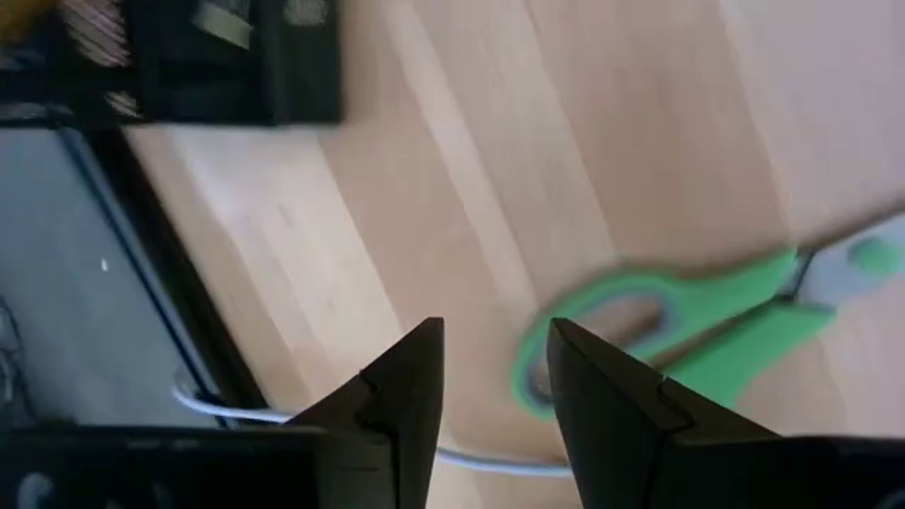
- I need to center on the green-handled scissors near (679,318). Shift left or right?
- Right
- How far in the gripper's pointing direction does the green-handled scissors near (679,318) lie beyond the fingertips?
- 3.5cm
